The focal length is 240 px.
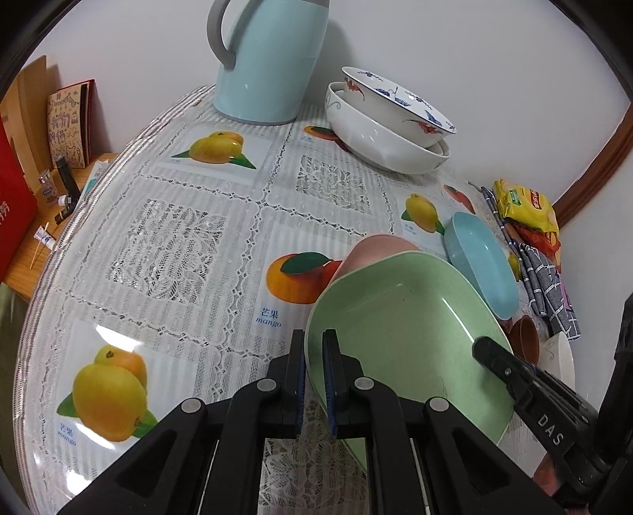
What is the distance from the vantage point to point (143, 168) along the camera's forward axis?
0.17 m

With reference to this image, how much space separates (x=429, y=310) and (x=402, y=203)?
0.488 ft

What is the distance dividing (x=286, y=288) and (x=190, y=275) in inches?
2.64

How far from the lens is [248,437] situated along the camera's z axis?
0.175 feet

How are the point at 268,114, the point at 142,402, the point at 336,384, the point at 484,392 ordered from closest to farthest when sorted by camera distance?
the point at 336,384
the point at 142,402
the point at 484,392
the point at 268,114

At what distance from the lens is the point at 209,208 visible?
7.01 inches

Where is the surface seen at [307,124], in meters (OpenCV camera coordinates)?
(-0.008, -0.217, 0.303)

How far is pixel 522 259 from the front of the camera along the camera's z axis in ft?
1.10

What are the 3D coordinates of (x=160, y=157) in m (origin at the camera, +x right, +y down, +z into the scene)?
(-0.152, -0.118, 0.187)

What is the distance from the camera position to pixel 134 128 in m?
0.35

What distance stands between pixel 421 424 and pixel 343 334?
0.272ft

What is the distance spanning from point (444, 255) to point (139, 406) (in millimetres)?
309

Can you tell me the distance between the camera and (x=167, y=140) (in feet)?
0.66

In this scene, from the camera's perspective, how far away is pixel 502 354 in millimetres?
122

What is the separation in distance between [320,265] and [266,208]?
0.218ft

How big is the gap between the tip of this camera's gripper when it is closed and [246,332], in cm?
4.4

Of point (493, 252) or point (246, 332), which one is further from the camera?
point (493, 252)

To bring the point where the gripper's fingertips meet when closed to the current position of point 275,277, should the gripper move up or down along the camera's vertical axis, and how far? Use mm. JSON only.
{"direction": "up", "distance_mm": 34}

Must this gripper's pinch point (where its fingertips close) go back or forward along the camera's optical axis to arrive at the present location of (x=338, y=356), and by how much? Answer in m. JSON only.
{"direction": "back", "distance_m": 0.034}

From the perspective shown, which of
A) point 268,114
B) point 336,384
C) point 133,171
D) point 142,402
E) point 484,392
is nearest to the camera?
point 336,384

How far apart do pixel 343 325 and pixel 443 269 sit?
0.278ft

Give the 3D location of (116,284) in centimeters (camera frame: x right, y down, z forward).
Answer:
(-13.3, 0.6, 12.6)

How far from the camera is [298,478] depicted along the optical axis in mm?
109

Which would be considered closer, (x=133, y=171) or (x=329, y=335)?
(x=329, y=335)

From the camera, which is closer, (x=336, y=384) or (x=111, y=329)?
(x=336, y=384)

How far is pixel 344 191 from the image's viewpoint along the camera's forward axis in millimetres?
241

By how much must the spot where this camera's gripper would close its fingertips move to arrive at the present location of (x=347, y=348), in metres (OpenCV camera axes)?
(0.021, 0.009, 0.010)
